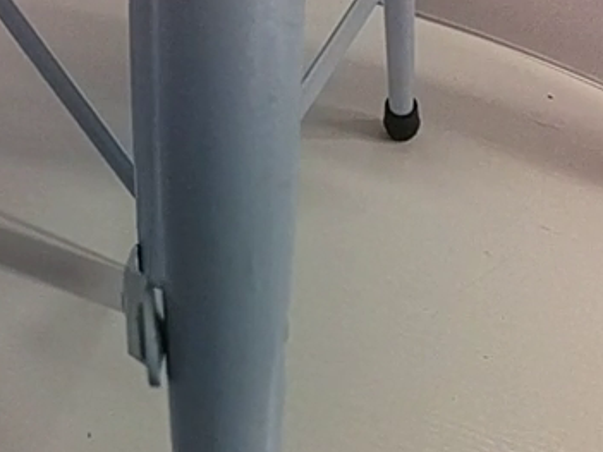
1. Need depth of point x=402, y=26 from the camera. Measure in inches.
10
2. Which is closest to the camera between point x=459, y=239 and point x=103, y=48?
point x=459, y=239
3. Report the depth value at point x=378, y=172. Measure in inches.
12
4. What's the depth of point x=107, y=23 in this frame (inches)?
14
5. From the camera, how far is point x=392, y=102 (inches)?
12
